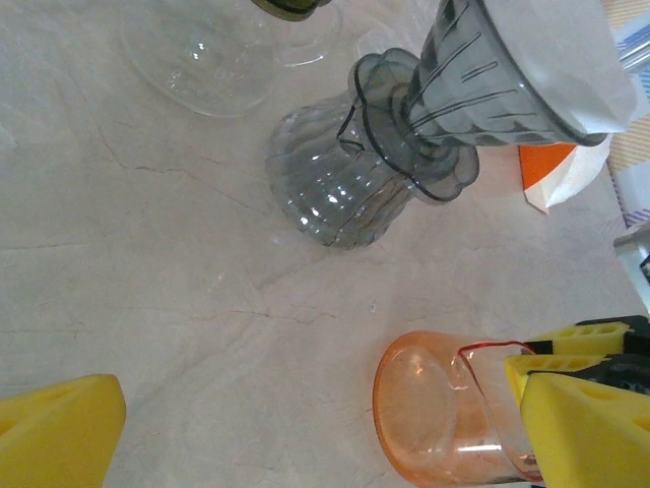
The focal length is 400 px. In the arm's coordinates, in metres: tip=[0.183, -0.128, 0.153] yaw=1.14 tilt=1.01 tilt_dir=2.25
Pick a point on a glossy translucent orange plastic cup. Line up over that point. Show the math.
Glossy translucent orange plastic cup: at (425, 371)
Going straight down, the gripper lands at: (158, 406)
Error right in the image ≈ 0.191 m
Error up in the image ≈ 0.026 m
Image right, in the arm's axes = (cos(yaw), sin(yaw)) = (cos(1.14), sin(1.14)) = (0.418, 0.909)
Image up, in the arm's axes = (-sin(yaw), cos(yaw)) = (-0.909, 0.418)
Move = error right × image right + error up × image up = 0.191 × (0.418, 0.909) + 0.026 × (-0.909, 0.418) = (0.056, 0.184) m
Goal = tip + move = (0.183, -0.128) + (0.056, 0.184) = (0.239, 0.056) m
Distance to move = √(0.056² + 0.184²) = 0.192 m
Lined up to begin with (within 0.02 m)? 0.192 ≥ 0.02, so no
